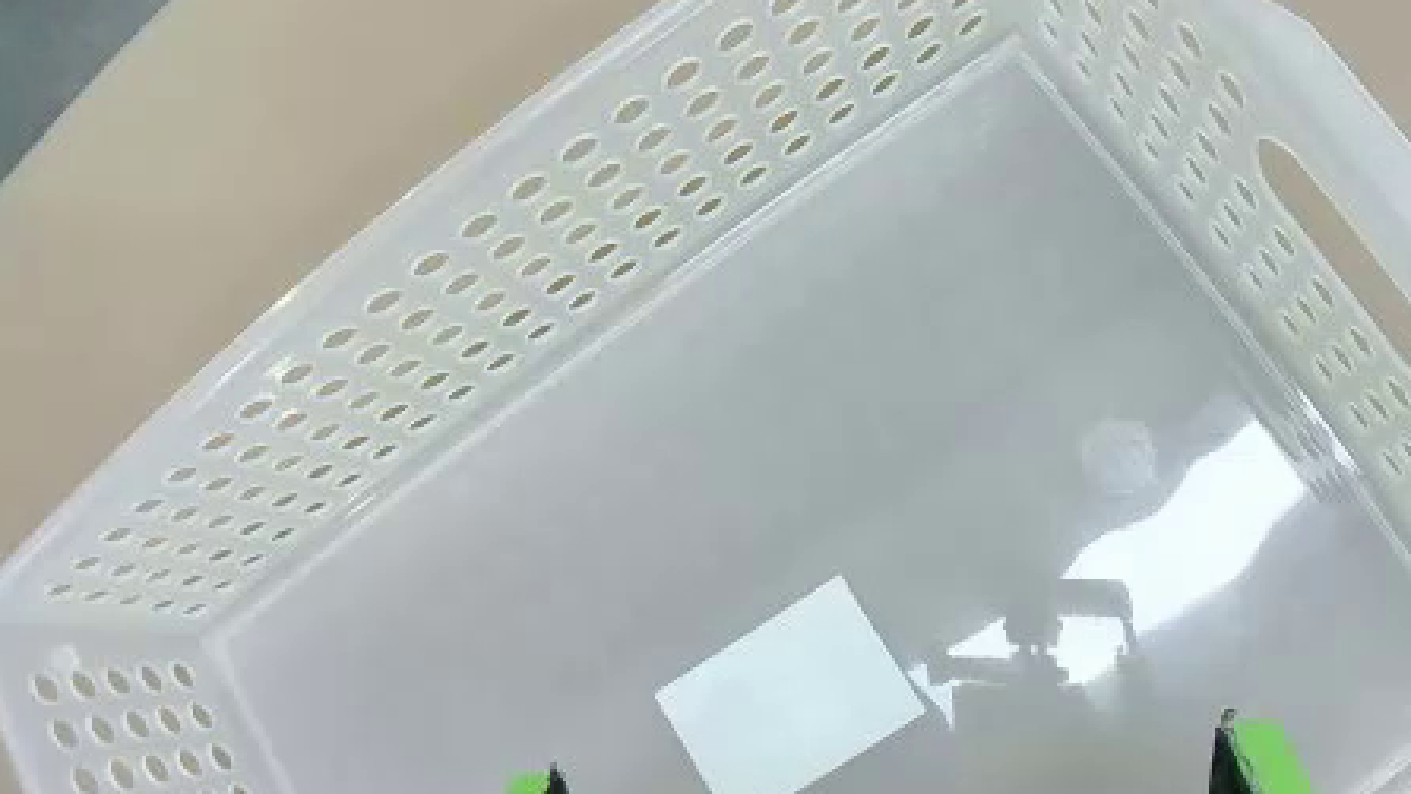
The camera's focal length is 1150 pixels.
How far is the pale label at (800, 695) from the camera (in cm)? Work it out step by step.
Actual size ≈ 5.0 cm
Endpoints: (694, 762), (885, 643)
Size in pixels = √((885 − 694)² + (762 − 643)²) = 225 px
Depth = focal length × actual size ÷ size in pixels = 1150 × 5.0 ÷ 225 = 25.6 cm
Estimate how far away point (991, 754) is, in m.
0.234
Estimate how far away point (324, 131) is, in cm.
27.9
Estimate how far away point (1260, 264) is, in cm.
21.9
